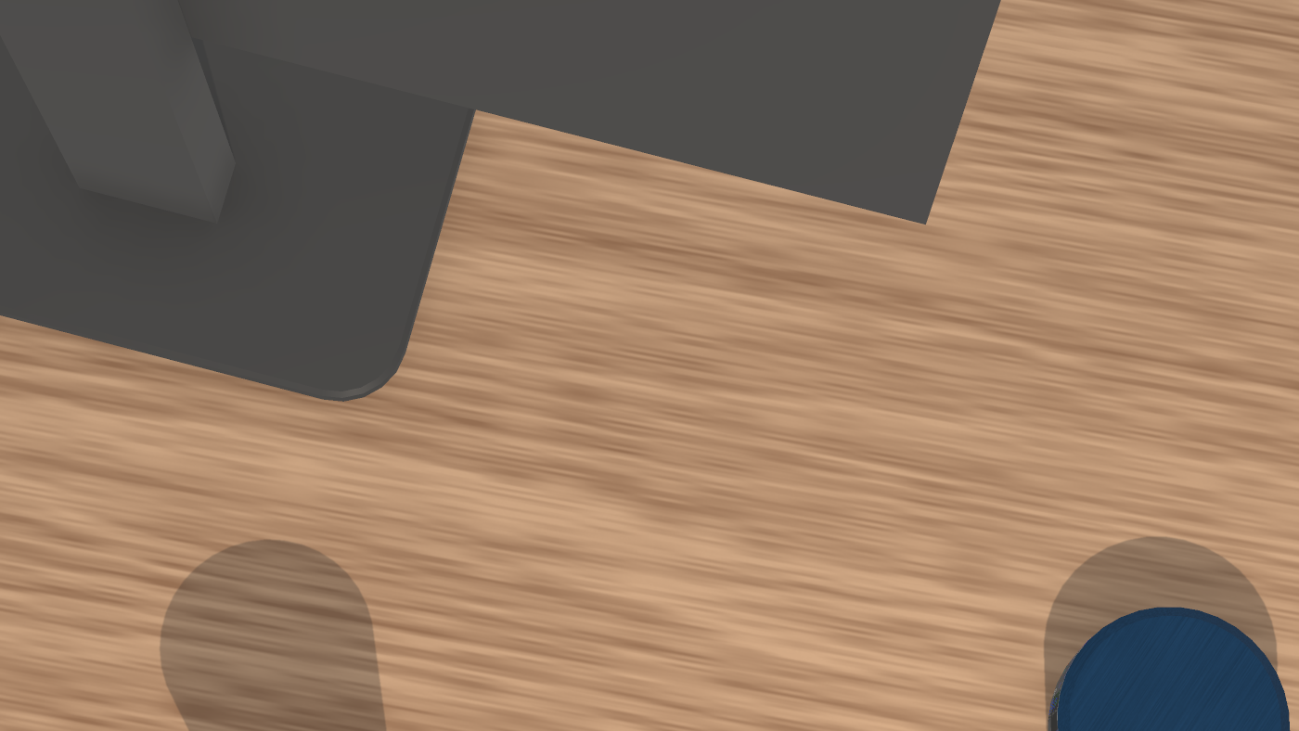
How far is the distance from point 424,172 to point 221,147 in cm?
8.2

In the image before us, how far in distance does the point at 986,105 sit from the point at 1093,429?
135 mm

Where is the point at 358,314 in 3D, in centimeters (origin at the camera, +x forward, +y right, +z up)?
(127.9, -11.1, 2.0)

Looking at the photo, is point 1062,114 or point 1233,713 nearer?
point 1233,713

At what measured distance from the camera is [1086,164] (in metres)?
1.307

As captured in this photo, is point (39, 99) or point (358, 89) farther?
point (358, 89)

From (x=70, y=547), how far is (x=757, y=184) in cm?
29.7

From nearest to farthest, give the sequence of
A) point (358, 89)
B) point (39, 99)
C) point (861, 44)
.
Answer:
point (861, 44), point (39, 99), point (358, 89)

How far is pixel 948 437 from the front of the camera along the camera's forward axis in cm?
128.1

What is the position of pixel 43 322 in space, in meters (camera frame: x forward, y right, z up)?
(1.278, -0.231, 0.016)

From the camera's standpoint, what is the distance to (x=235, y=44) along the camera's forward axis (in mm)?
1152

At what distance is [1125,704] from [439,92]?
336mm

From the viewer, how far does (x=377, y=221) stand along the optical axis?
128.8cm

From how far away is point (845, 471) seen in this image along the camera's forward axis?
1277mm

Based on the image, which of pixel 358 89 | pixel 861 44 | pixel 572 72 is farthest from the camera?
pixel 358 89

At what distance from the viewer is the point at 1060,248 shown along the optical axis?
1299 mm

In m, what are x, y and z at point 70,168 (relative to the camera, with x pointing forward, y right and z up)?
(1.264, -0.218, 0.074)

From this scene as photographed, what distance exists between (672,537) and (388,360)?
0.416 ft

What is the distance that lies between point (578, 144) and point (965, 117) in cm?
15.1

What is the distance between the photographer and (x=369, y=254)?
1.284 metres

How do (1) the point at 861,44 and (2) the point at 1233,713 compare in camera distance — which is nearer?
(1) the point at 861,44

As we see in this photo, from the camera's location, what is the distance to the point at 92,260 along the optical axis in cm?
128.2

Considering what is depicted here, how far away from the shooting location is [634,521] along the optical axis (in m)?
1.271
